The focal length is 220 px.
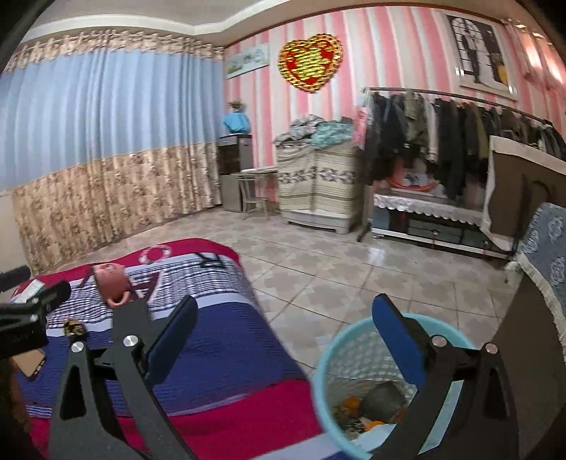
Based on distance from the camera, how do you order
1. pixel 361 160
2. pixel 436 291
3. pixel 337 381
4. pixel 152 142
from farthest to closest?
pixel 152 142 → pixel 361 160 → pixel 436 291 → pixel 337 381

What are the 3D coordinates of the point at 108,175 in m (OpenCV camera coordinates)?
(-1.890, -0.609, 1.717)

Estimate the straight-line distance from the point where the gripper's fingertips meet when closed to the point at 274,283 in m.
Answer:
1.180

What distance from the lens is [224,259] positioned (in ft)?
1.663

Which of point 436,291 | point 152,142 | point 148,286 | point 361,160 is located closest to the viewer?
point 148,286

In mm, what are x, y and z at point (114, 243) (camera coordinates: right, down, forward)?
(-1900, 130, 1899)

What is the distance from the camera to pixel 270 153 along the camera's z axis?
2.662m

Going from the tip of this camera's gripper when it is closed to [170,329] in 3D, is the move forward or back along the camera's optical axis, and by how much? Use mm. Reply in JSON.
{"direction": "back", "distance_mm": 53}

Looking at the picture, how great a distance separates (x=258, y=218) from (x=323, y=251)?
110.5cm

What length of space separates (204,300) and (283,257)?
127.2 cm

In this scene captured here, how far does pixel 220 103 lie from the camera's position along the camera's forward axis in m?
2.684

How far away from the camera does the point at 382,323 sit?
3.76 inches

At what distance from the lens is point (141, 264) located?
42.9 cm

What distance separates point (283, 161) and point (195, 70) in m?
1.947

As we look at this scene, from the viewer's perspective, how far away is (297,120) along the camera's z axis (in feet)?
6.314

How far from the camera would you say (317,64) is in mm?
1910

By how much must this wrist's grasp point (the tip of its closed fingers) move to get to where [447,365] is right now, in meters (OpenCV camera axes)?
(0.057, 0.011, -0.079)

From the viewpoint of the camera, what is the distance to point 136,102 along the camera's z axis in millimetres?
1737

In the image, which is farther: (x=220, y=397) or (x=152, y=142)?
(x=152, y=142)

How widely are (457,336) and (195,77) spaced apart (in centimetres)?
335.8

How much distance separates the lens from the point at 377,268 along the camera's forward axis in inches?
54.29

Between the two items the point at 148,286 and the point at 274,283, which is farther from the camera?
the point at 274,283

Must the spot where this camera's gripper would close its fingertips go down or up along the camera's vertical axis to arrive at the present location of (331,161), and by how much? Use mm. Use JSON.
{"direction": "up", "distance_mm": 650}

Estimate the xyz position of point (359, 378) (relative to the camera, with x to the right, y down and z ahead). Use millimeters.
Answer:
(145, 281, 332)

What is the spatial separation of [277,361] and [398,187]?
6.830 ft

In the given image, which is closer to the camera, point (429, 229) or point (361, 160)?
point (429, 229)

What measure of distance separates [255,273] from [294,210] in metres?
0.939
